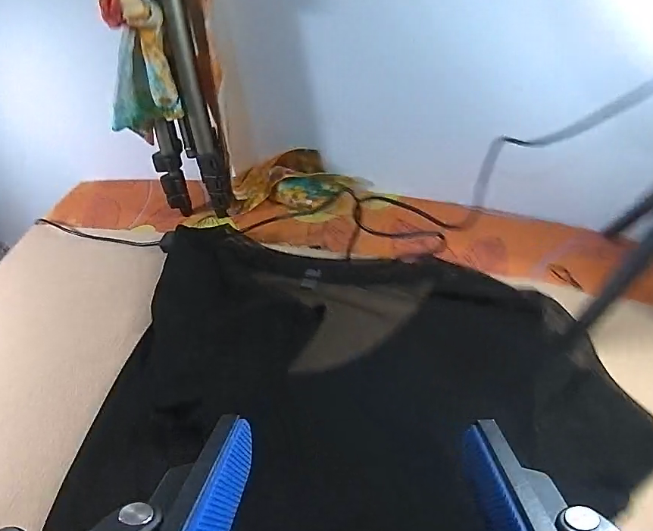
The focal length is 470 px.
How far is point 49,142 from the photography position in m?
0.620

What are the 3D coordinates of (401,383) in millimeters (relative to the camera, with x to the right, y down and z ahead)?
(50, 78, 303)

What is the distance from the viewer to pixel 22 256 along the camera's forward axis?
487 mm

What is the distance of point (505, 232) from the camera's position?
1.320 ft

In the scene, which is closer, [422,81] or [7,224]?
[422,81]

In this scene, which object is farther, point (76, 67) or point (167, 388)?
point (76, 67)

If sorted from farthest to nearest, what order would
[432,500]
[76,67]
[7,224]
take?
[7,224] > [76,67] > [432,500]

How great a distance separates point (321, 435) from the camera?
0.281m

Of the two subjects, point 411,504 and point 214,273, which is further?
point 214,273

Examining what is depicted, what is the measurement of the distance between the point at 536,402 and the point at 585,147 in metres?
0.227

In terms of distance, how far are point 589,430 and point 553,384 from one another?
0.137 ft

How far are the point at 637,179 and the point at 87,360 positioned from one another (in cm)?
51.1

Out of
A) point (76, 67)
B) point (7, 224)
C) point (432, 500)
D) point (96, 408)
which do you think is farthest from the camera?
point (7, 224)

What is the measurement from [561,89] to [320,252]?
25.2cm

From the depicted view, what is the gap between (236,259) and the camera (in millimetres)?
398

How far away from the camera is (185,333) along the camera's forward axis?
344mm

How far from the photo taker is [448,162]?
0.417 meters

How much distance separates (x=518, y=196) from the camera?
410 millimetres

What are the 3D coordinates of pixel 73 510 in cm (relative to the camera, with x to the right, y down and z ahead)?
(-18.2, 16.8, 26.4)

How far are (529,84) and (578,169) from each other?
0.294 feet

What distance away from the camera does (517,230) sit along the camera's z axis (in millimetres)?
402

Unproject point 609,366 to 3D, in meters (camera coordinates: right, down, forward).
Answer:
(0.203, 0.070, 0.287)

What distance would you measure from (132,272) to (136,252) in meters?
0.029
